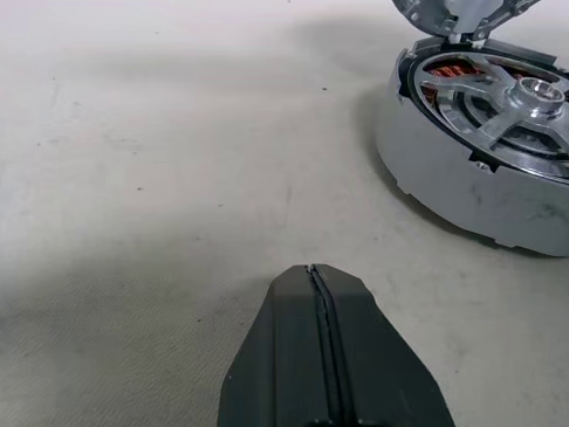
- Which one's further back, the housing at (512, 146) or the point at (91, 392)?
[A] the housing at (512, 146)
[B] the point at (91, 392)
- [A]
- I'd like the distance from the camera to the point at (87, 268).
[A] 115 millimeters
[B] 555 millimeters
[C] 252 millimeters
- [A]
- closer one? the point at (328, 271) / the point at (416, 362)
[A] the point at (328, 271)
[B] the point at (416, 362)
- [B]
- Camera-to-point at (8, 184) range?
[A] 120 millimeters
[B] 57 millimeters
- [A]
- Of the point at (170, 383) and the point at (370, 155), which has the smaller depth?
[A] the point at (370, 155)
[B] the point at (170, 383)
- [B]
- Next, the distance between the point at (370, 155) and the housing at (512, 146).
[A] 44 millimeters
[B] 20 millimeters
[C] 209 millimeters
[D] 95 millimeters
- [A]
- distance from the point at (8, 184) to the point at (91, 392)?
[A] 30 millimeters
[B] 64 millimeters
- [B]
